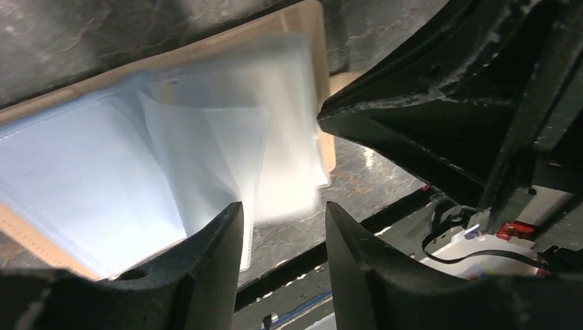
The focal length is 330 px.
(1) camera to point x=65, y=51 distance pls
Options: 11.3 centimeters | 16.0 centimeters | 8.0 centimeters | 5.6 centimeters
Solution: 11.3 centimeters
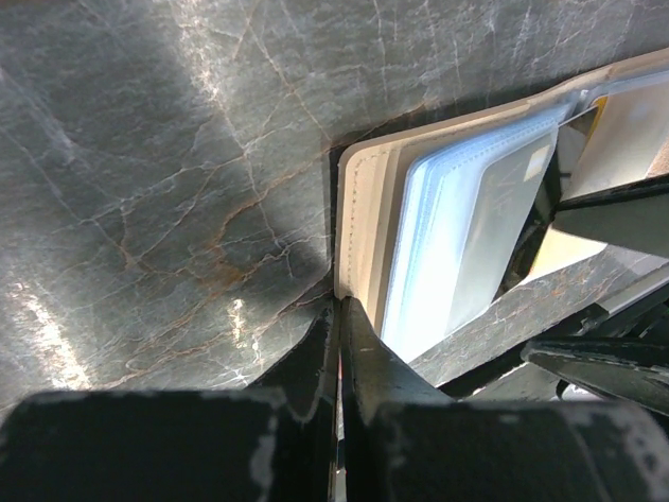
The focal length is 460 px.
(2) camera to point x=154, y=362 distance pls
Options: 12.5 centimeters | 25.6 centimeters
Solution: 12.5 centimeters
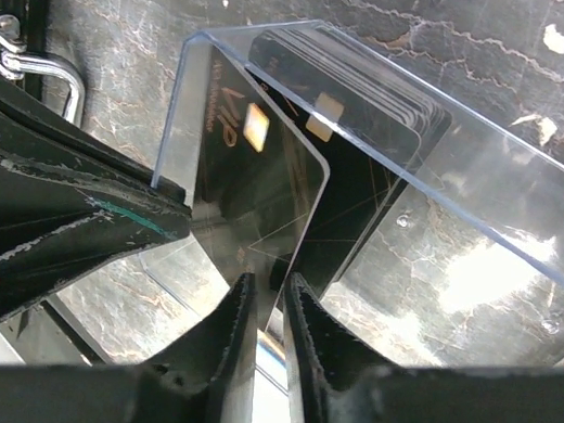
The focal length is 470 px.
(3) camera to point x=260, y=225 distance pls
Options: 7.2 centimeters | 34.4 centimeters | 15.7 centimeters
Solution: 15.7 centimeters
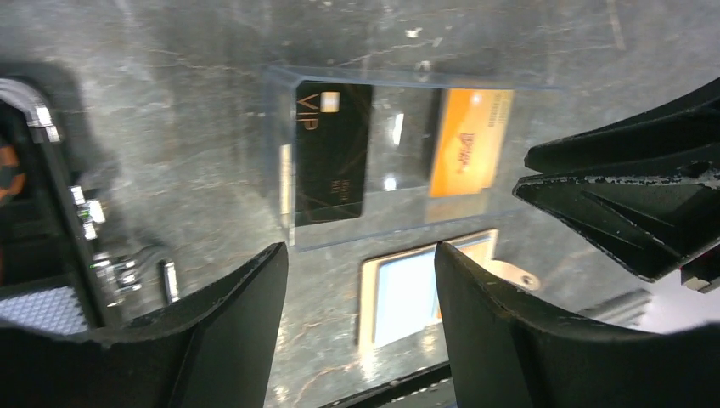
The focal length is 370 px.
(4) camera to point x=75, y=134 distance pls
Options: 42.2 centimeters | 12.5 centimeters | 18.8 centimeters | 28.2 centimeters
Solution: 18.8 centimeters
